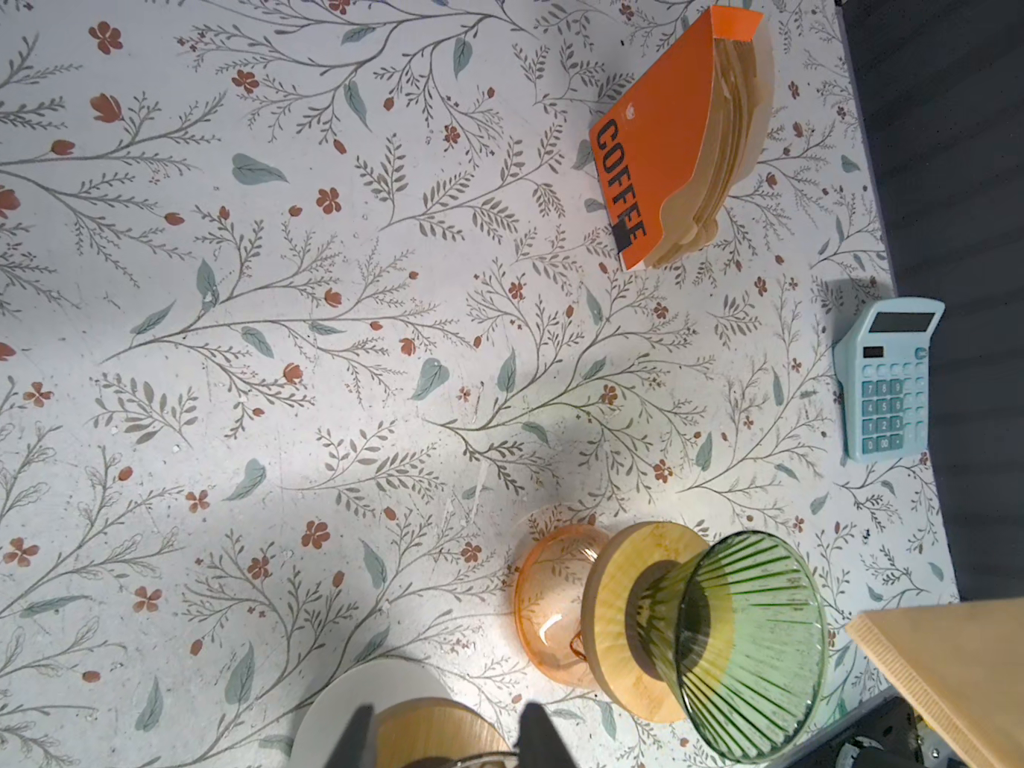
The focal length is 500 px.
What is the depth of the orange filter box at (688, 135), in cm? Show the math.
True size ≈ 9.9 cm
Edge pixels: (634, 83), (737, 182)
Size in pixels = sqrt((737 - 634)^2 + (182 - 83)^2) = 143 px
Distance = focal length * true size / size in pixels = 500 * 9.9 / 143 = 34.6 cm
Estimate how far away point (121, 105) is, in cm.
28.8
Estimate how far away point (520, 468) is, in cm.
36.4
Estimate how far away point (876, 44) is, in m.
0.59
